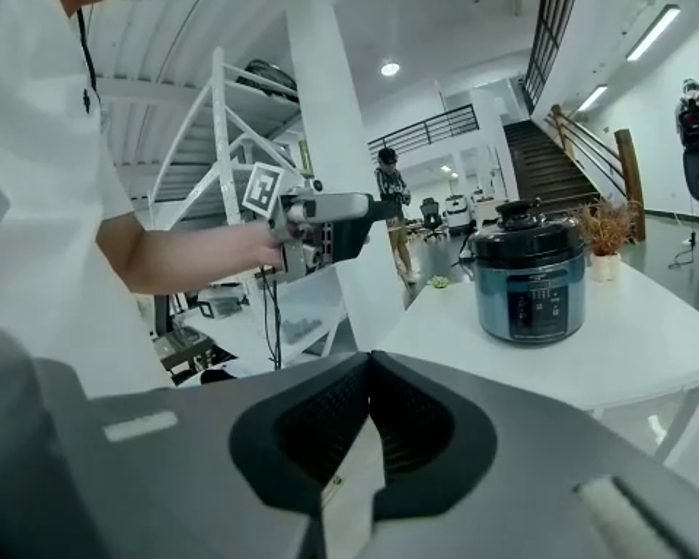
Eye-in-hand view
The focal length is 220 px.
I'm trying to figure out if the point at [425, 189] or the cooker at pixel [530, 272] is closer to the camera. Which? The cooker at pixel [530, 272]
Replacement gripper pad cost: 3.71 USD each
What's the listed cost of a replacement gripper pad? 3.71 USD each
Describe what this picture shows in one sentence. A wide-angle gripper camera view of a bright indoor space, with a person in white holding another gripper device beside a white table that has a blue and black electric cooker and a small potted plant on it.
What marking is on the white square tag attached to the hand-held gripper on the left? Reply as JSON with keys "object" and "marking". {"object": "square tag", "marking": "black and white fiducial-style pattern"}
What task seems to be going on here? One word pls Teleoperation
